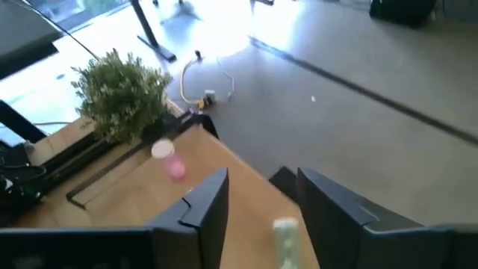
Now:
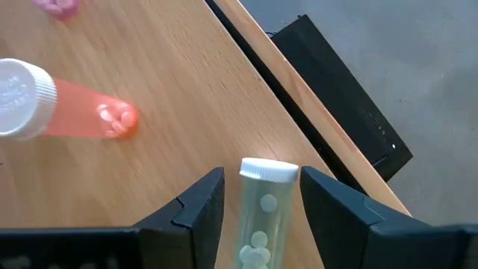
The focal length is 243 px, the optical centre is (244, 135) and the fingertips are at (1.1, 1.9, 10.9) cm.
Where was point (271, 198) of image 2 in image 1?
[288, 240]
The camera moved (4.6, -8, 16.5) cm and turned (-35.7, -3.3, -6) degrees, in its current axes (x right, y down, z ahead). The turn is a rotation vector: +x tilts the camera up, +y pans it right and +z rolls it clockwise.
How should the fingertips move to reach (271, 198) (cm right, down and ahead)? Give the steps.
In image 1: (288, 240)
Lens distortion: small
With the camera's turn undone = (288, 240) rotated by (35.7, 3.3, 6) degrees = (297, 87)
Disparity in y = 87 − 198 = -111 px
Pixels from centre = 87 − 135 = -48 px
Depth = (focal length × move down − pixels from centre × move ahead) ÷ disparity = (243 × (-8) − (-48) × 16.5) ÷ (-111) = (-1944 − (-792)) ÷ (-111) = -1152 ÷ (-111) = 10.4 cm
Right of the camera = (x − centre x) × depth ÷ focal length = (271 − 244) × 10.4 ÷ 243 = 1.2 cm
Down from the camera = (y − centre y) × depth ÷ focal length = (198 − 135) × 10.4 ÷ 243 = 2.7 cm
Offset = (right, down, depth) − fingertips = (1.2, 2.7, 10.4) − (1.1, 1.9, 10.9) = (0.1, 0.8, -0.5) cm
Between the fingers? yes
